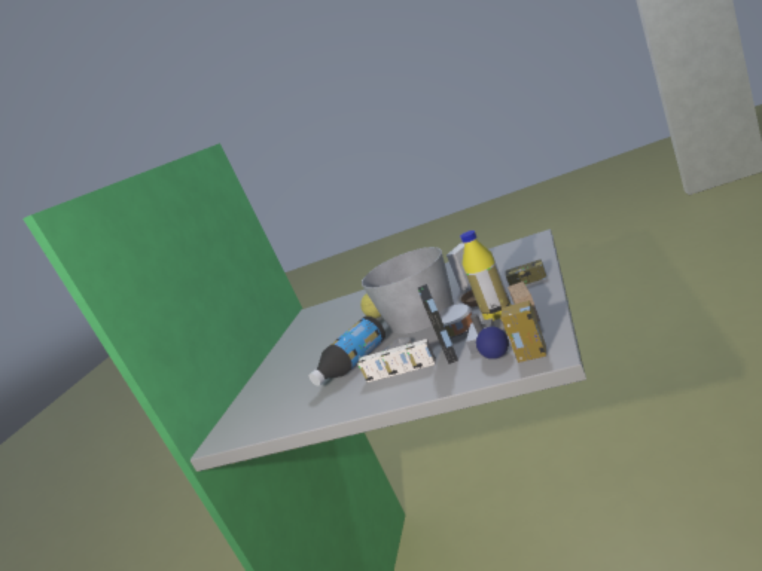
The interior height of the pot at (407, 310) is 4.7 in.
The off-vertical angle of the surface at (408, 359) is 1 degree.
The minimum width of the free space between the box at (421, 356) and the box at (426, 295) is 0.8 in.
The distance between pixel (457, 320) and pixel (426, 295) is 5.0 in.
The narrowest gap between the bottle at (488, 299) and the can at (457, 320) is 0.6 in.
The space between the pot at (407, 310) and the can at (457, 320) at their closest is 1.0 in.
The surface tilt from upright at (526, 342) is 0 degrees.
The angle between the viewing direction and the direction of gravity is 73 degrees.
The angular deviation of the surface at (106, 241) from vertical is 0 degrees.
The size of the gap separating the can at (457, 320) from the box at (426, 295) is 0.5 in.
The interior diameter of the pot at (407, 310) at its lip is 7.4 in.
